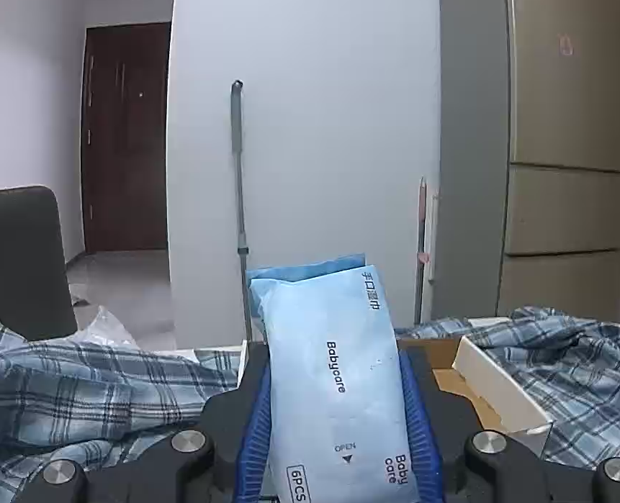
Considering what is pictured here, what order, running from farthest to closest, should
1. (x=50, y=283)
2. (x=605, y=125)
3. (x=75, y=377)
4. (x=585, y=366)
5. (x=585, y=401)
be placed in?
(x=605, y=125), (x=50, y=283), (x=585, y=366), (x=585, y=401), (x=75, y=377)

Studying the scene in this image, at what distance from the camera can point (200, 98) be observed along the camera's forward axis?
4.464 feet

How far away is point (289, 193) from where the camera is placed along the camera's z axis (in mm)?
1475

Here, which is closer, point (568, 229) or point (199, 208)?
point (568, 229)

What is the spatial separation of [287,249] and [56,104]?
9.139ft

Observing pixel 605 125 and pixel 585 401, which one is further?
pixel 605 125

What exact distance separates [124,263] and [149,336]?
1609mm

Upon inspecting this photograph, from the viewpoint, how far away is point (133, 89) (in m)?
3.640

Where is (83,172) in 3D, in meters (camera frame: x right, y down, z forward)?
(-2.145, -0.730, 3.738)

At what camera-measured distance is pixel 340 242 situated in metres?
1.539

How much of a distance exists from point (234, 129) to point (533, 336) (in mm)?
1157

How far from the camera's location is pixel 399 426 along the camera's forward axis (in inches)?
3.98

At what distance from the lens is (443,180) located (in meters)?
1.502

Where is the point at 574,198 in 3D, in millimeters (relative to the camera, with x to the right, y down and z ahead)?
(762, -152, 1108)

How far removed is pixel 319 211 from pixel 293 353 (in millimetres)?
1401

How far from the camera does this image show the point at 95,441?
29.2cm

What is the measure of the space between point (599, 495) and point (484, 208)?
1.275 meters

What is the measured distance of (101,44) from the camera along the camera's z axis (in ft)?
11.470

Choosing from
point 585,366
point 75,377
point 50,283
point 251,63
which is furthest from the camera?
point 251,63

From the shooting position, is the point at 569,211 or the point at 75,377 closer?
the point at 75,377

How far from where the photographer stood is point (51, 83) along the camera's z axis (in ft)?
9.439

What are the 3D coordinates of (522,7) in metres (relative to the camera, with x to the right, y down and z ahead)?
(0.564, -0.660, 0.961)

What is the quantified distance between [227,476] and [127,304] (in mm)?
2957
